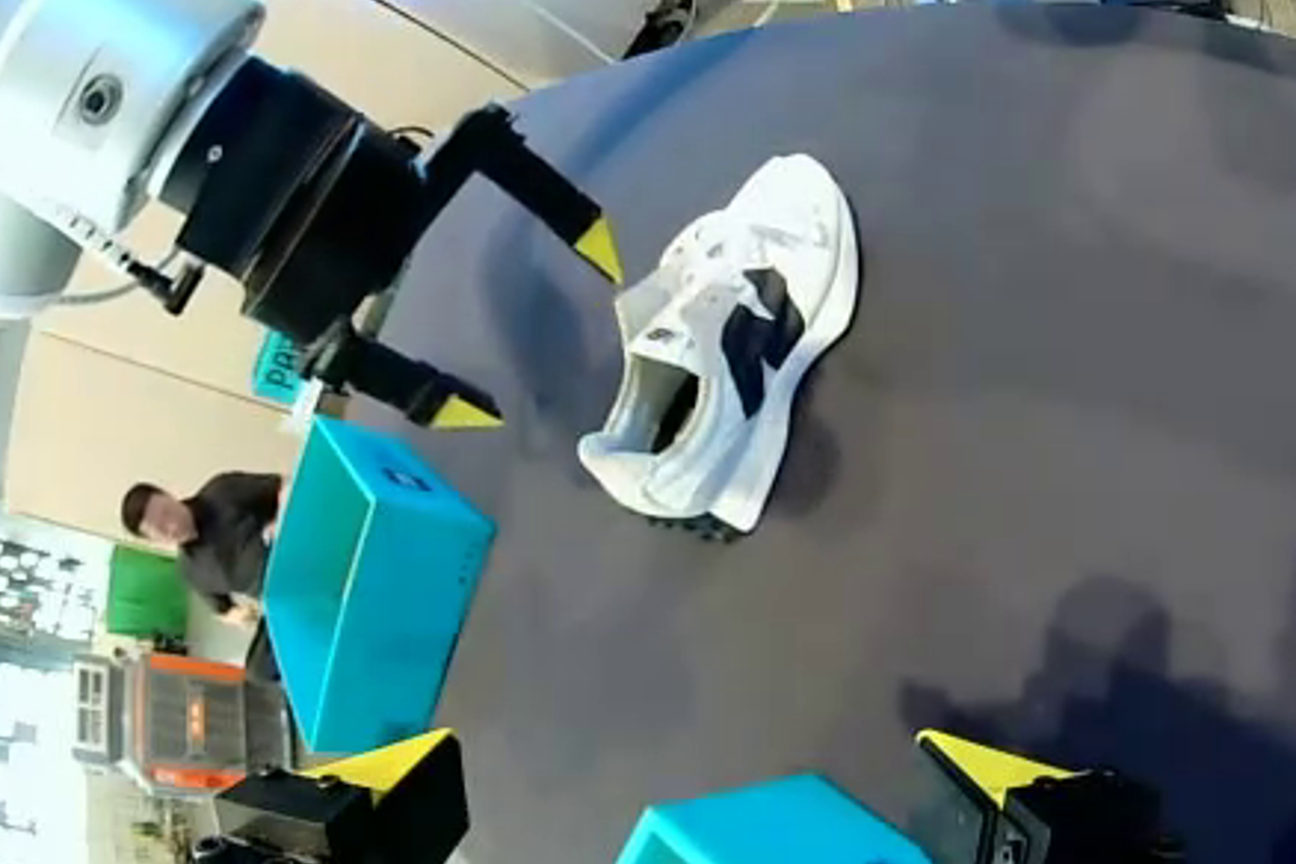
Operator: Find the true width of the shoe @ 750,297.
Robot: Approx. 131 mm.
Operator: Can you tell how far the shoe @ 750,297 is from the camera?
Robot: Approx. 373 mm.
